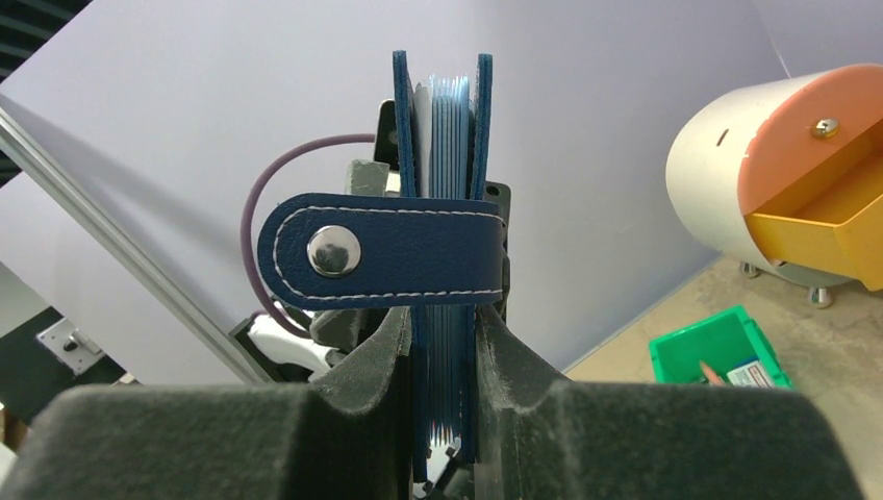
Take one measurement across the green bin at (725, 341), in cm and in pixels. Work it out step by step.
Actual size ≈ 13.9 cm
Edge pixels: (650, 342), (771, 347)
Apparent size = √((771 - 650)² + (347 - 342)²) = 121 px
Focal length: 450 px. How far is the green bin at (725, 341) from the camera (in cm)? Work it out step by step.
Depth = focal length × actual size / apparent size = 450 × 13.9 / 121 = 51.7 cm
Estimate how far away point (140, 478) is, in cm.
3.1
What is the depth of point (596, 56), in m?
0.716
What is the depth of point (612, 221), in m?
0.789
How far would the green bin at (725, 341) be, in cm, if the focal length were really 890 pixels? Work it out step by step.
Depth = focal length × actual size / apparent size = 890 × 13.9 / 121 = 102.2 cm
